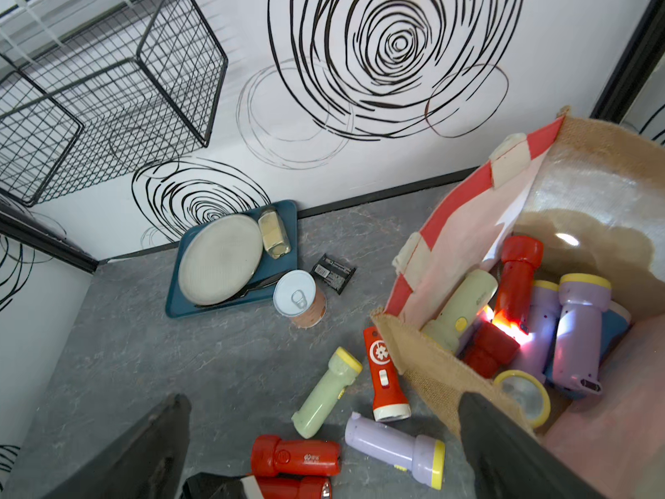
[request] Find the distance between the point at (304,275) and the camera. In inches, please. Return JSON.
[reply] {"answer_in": 18.3}
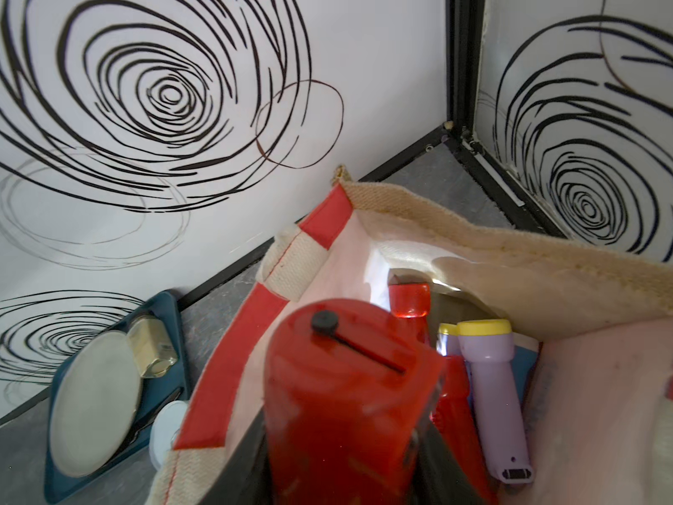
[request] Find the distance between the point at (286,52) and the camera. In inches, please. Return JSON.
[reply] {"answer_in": 11.5}
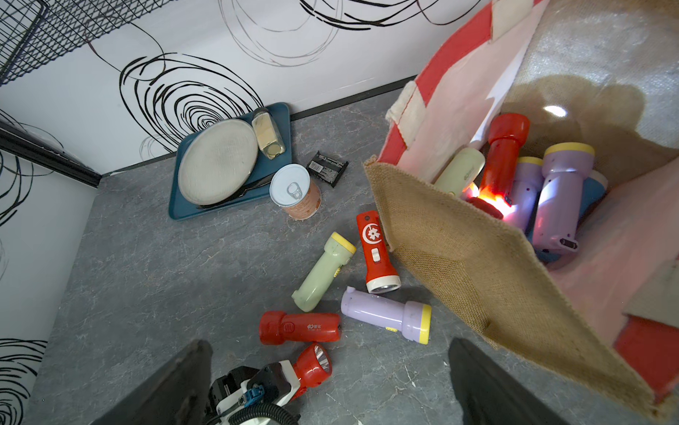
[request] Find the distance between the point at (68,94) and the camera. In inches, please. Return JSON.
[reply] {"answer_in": 19.9}
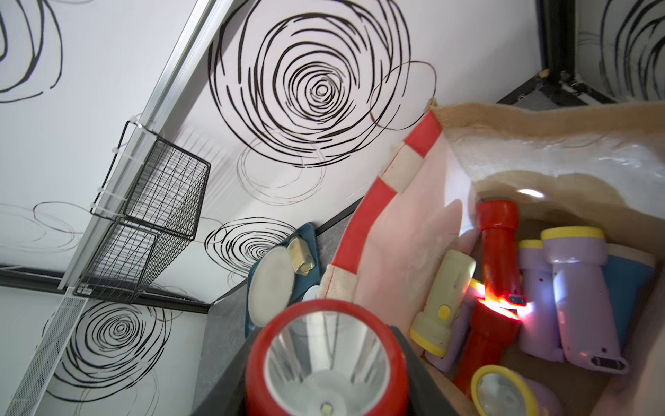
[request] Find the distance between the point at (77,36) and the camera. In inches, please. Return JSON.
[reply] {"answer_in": 11.7}
